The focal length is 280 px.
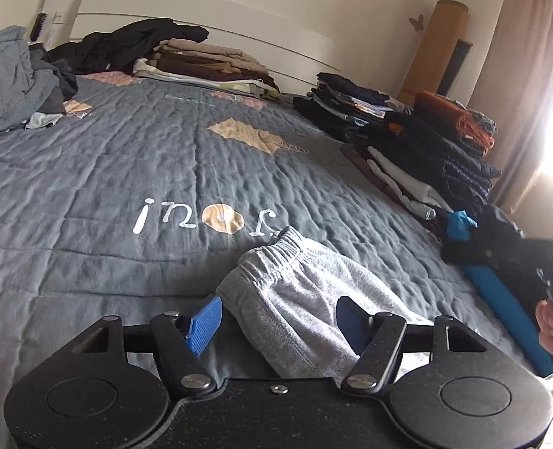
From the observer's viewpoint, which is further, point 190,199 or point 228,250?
point 190,199

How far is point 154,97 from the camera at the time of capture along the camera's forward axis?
30.48 inches

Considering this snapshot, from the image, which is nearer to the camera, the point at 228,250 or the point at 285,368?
the point at 285,368

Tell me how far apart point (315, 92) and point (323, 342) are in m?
1.28

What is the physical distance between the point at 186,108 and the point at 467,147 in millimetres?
797

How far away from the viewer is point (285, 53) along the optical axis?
1517mm

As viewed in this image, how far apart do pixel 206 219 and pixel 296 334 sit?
203 millimetres

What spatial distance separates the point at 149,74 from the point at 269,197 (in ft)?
3.17

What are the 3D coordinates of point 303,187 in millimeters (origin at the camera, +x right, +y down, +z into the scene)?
(52, -73, 546)

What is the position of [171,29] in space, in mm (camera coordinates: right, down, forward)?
(-477, -887, 989)

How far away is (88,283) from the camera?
0.21 metres

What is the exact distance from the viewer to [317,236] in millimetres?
408

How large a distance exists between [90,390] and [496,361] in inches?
4.13

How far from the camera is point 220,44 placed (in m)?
1.37

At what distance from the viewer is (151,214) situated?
31.9cm

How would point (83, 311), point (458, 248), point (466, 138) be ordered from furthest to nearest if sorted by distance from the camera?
1. point (466, 138)
2. point (458, 248)
3. point (83, 311)

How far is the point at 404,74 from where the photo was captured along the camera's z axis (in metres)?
1.80

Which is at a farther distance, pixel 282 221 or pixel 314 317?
pixel 282 221

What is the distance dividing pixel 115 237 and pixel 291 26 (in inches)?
67.83

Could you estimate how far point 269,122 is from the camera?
0.93 meters

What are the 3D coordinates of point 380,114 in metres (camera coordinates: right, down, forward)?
(0.438, -0.470, 1.075)

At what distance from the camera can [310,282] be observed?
0.839 feet

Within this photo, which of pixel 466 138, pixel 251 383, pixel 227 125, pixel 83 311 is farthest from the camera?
pixel 227 125
